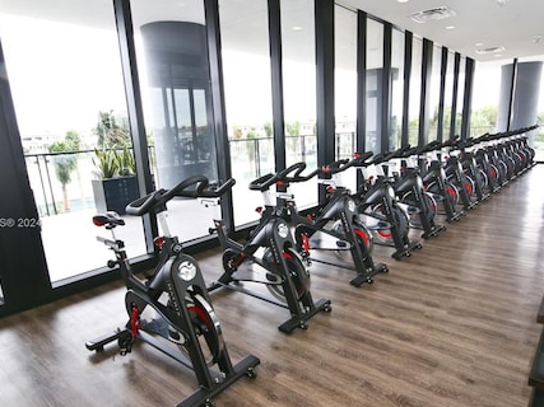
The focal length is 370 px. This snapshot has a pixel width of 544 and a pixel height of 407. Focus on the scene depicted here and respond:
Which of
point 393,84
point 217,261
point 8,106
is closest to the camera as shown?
point 8,106

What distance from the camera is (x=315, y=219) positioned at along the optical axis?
3640mm

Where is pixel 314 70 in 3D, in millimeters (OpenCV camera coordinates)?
(630, -1941, 5586)

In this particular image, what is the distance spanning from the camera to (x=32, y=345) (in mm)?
2561

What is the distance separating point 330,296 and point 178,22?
15.6 feet

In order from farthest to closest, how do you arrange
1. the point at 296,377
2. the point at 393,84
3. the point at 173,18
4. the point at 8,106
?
the point at 393,84, the point at 173,18, the point at 8,106, the point at 296,377

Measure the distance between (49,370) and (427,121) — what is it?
884cm

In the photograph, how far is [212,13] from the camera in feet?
13.1

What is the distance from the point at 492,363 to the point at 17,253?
3.44m

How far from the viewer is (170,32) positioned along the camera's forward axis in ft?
19.0

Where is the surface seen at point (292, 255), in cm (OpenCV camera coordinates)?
(15, 37, 265)

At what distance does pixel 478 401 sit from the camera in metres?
1.76

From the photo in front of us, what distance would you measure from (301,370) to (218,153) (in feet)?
9.09

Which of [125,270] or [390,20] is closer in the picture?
[125,270]

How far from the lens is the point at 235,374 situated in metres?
2.03

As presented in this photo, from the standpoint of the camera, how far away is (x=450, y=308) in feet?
8.87

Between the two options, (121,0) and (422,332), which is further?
(121,0)

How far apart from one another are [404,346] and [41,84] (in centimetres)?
397

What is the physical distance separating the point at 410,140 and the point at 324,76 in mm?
3881

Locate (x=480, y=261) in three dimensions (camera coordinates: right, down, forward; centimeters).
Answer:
(209, 58, 361)

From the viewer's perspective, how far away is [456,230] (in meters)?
4.69

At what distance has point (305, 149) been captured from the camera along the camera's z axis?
5.95 meters

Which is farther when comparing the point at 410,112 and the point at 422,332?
the point at 410,112
